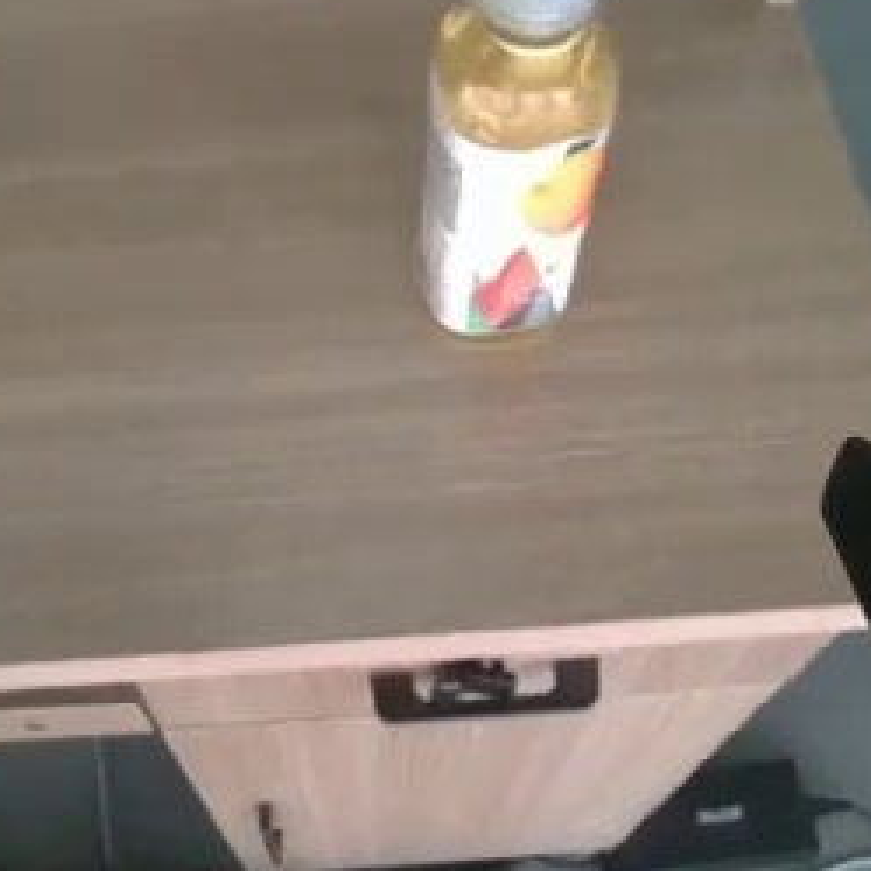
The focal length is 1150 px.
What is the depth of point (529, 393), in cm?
49.5
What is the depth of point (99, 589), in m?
0.46
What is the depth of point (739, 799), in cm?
112.8
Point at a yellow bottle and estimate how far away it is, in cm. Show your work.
Location: (515, 134)
Edge pixels: (433, 123), (611, 134)
Size in pixels = sqrt((611 - 433)^2 + (134 - 123)^2) = 178 px
True size ≈ 6.5 cm
Depth = focal length * true size / size in pixels = 1150 * 6.5 / 178 = 42.0 cm
